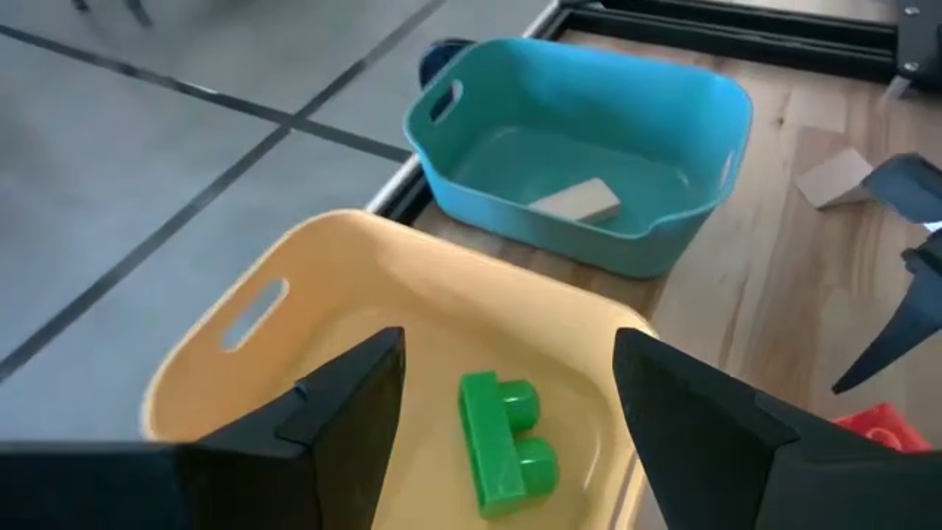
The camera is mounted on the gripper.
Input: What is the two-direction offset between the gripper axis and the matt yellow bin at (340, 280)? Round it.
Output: Left: 9 cm and down: 5 cm
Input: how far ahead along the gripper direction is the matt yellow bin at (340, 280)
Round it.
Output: Roughly 18 cm
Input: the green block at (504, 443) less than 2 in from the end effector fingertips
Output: No
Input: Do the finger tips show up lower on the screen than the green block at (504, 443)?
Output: No
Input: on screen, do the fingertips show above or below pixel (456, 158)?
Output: Below
